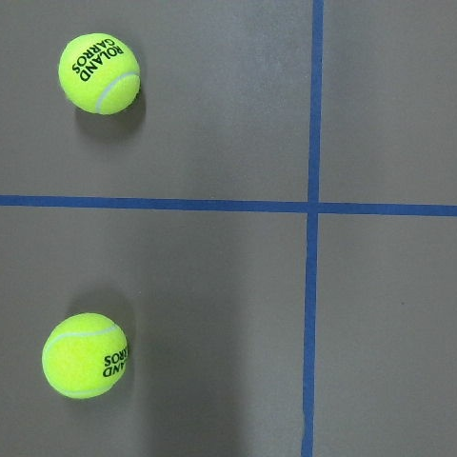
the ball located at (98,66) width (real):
67 mm.
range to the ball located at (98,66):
365 mm.
